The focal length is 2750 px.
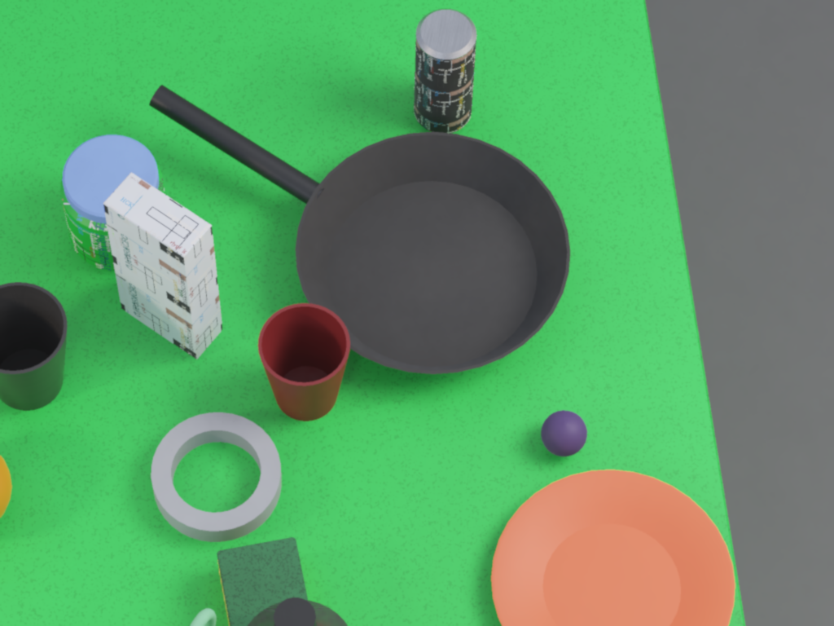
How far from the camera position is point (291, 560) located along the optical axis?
226.4cm

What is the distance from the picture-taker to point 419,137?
244.8 centimetres

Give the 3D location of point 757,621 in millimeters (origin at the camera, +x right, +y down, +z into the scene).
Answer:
(378, 343, 3056)

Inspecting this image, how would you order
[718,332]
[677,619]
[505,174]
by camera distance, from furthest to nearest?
[718,332], [505,174], [677,619]

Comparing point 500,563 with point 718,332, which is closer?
point 500,563

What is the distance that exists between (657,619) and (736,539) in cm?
83.2

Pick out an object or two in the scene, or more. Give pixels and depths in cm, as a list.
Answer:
- pan [417, 243]: 244.4 cm
- cup [305, 359]: 237.7 cm

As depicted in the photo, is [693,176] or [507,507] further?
[693,176]

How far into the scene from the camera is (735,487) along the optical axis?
3130 millimetres

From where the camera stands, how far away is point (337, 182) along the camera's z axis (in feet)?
7.988

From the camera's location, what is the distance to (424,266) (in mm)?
2433

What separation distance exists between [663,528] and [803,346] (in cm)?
94.0

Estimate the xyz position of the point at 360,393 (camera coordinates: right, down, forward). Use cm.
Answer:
(-4.9, 6.9, 238.0)

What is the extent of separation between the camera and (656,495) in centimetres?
232.4

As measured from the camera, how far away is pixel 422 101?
2.461 m

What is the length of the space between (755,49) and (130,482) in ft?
4.387

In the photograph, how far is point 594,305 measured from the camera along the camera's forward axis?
2423 mm

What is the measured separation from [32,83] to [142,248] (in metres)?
0.322
